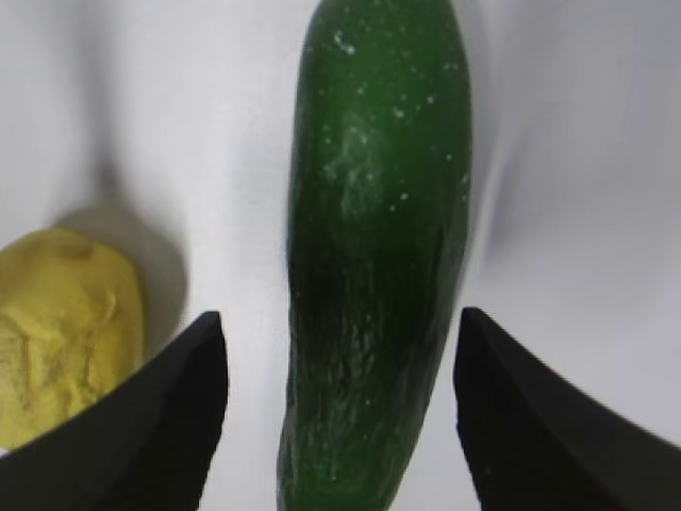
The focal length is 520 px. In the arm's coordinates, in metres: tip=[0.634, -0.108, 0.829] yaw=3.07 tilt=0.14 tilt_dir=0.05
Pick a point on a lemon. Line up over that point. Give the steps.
Lemon: at (71, 311)
Where the gripper would land: (337, 346)
Gap right in the picture ≈ -0.064 m
Gap up in the picture ≈ 0.003 m
Picture right, in the arm's axes = (cos(yaw), sin(yaw)) = (cos(3.07), sin(3.07)) = (-0.997, 0.072)
Picture up, in the arm's axes = (-sin(yaw), cos(yaw)) = (-0.072, -0.997)
Move = gap right × picture right + gap up × picture up = -0.064 × (-0.997, 0.072) + 0.003 × (-0.072, -0.997) = (0.064, -0.008) m
New position = tip + move = (0.634, -0.108) + (0.064, -0.008) = (0.698, -0.116) m
Distance to move = √(0.064² + (-0.008)²) = 0.064 m
Lined up before the move (within 0.02 m)? 0.064 ≥ 0.02, so no
